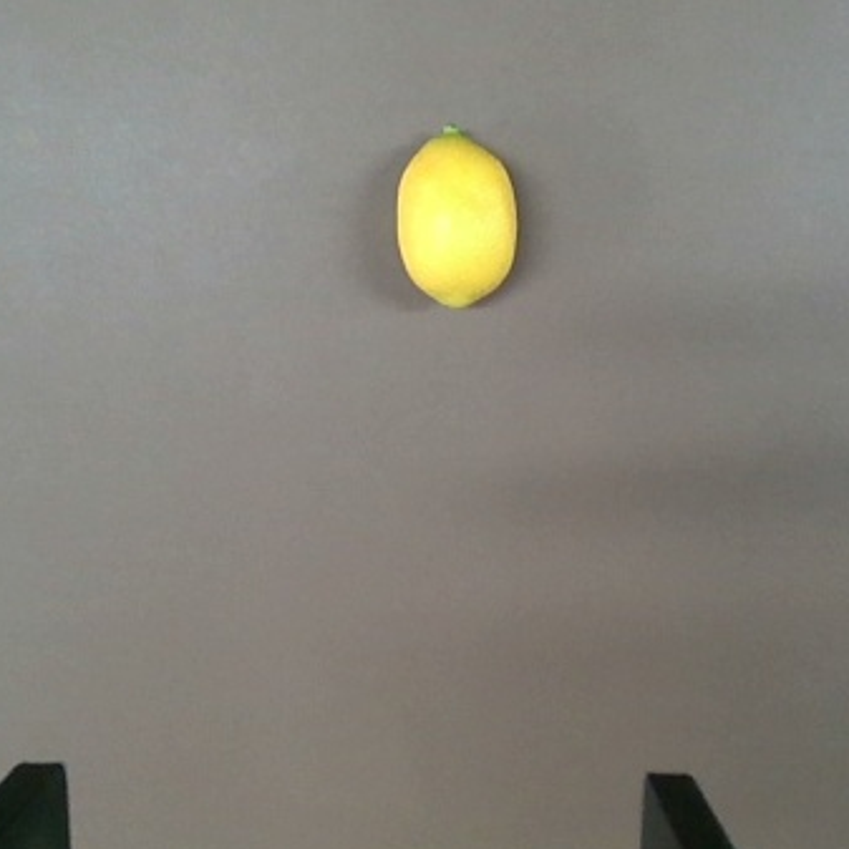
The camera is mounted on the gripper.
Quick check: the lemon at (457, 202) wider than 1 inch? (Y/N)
Y

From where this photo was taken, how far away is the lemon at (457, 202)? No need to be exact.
0.49 metres

